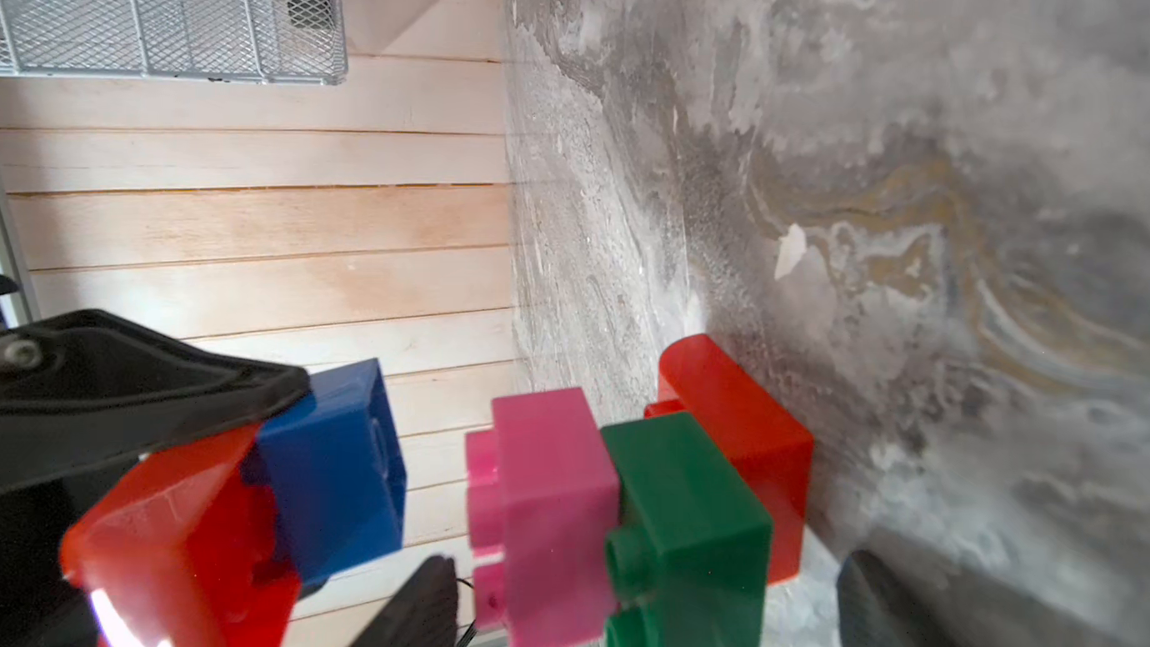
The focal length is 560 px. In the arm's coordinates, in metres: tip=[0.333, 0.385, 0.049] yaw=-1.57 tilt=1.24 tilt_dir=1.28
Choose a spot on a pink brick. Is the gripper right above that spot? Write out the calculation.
Pink brick: at (542, 478)
Spot straight below the gripper: (799, 549)
Offset right in the picture ≈ -0.005 m
Offset up in the picture ≈ 0.019 m
Picture right, in the arm's axes = (cos(yaw), sin(yaw)) = (cos(-1.57), sin(-1.57)) = (0.001, -1.000)
Picture up, in the arm's axes = (-sin(yaw), cos(yaw)) = (1.000, 0.001)
Move = offset right · picture right + offset up · picture up = -0.005 · (0.001, -1.000) + 0.019 · (1.000, 0.001) = (0.019, 0.005) m
New position = tip + move = (0.333, 0.385) + (0.019, 0.005) = (0.352, 0.390) m
Length of the move = √(0.019² + 0.005²) = 0.01965 m
Lined up (within 0.02 m)? 0.01965 < 0.02, so yes
